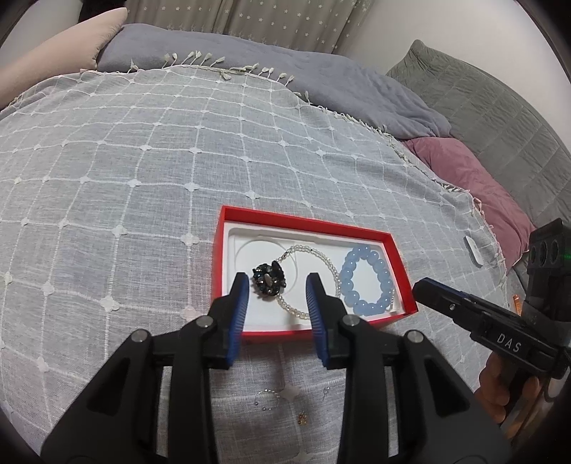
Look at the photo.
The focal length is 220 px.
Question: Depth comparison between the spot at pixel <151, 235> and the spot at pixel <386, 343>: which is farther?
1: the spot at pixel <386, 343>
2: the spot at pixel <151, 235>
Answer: 2

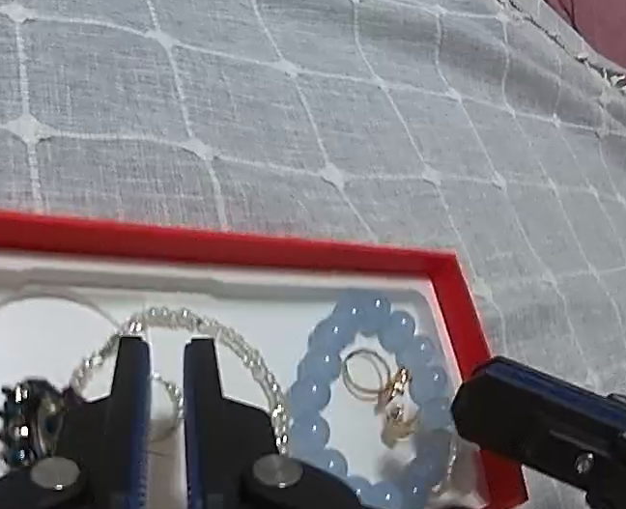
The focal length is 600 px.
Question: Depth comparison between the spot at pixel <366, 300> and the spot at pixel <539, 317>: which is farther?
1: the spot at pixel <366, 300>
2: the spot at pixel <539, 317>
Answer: 2

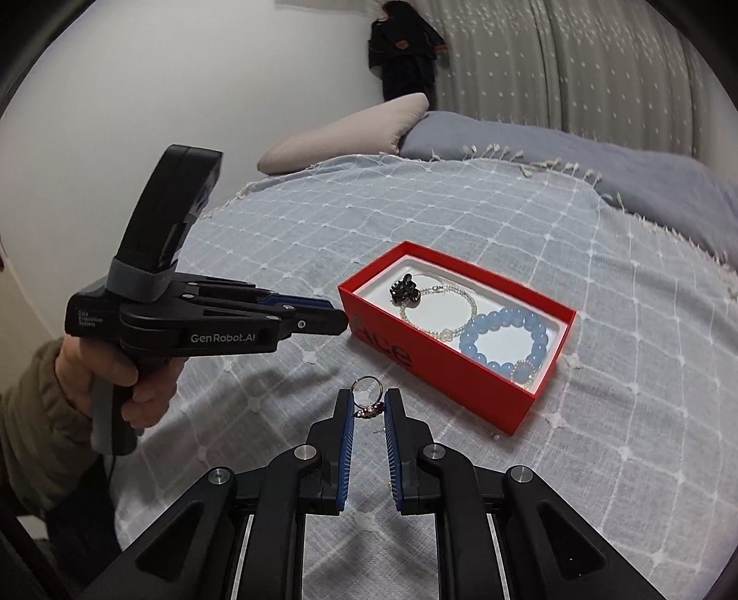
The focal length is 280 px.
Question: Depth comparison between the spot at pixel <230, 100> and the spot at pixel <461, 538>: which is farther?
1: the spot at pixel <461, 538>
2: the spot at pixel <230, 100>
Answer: 2

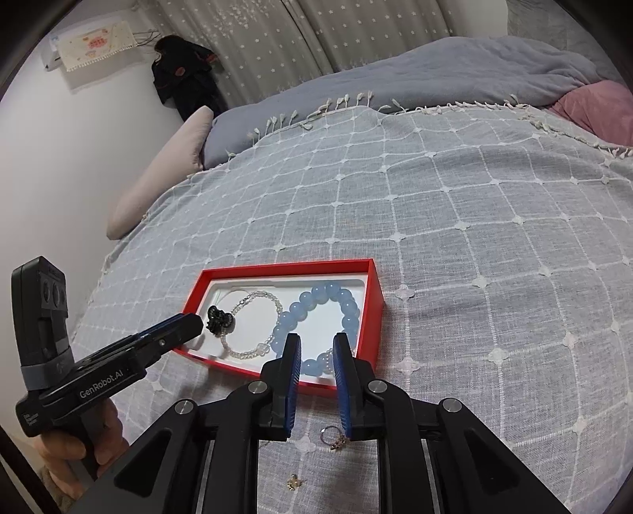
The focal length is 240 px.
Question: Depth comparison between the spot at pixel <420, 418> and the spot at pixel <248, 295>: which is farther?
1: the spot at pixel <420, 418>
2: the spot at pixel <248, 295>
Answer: 2

